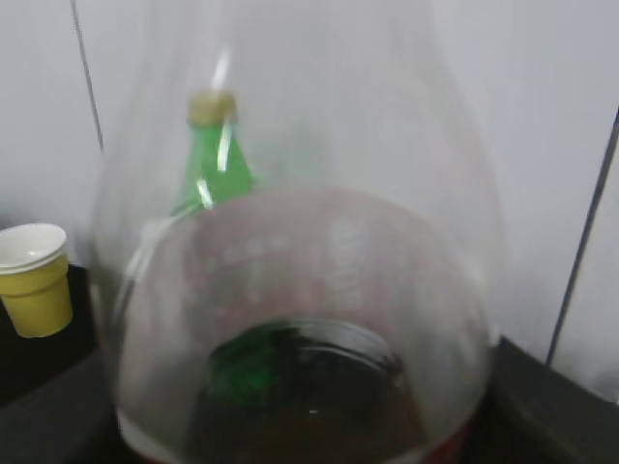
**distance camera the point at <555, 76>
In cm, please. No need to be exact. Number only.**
31

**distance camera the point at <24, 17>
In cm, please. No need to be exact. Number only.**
42

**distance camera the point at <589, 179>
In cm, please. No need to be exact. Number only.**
32

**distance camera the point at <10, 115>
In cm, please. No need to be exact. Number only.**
48

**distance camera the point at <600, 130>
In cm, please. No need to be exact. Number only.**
31

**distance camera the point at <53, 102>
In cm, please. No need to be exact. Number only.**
45

